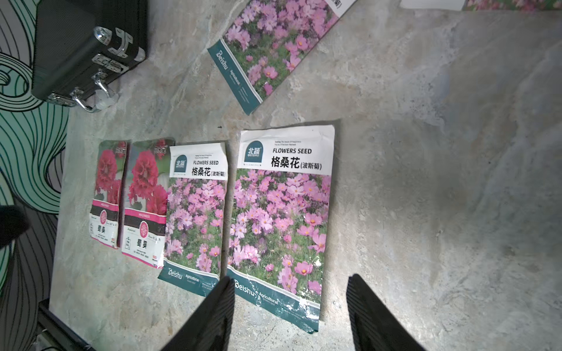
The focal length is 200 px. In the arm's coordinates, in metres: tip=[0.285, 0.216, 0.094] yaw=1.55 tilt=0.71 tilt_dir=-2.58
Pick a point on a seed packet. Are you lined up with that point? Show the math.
Seed packet: pixel (198, 163)
Where the gripper would land if lowered straight down: (331, 245)
Offset right in the image ≈ -0.167 m
Offset up in the image ≈ 0.079 m
Image right, in the arm's axes = (cos(yaw), sin(yaw)) = (cos(1.55), sin(1.55)) = (0.021, 1.000)
Image up, in the arm's axes = (-sin(yaw), cos(yaw)) = (-1.000, 0.021)
Move = offset right × image right + offset up × image up = -0.167 × (0.021, 1.000) + 0.079 × (-1.000, 0.021) = (-0.083, -0.165) m
Target = tip + move = (0.285, 0.216) + (-0.083, -0.165) = (0.202, 0.051) m
Length of the move = √((-0.083)² + (-0.165)²) = 0.185 m
Lined up (within 0.02 m)? 0.185 ≥ 0.02, so no
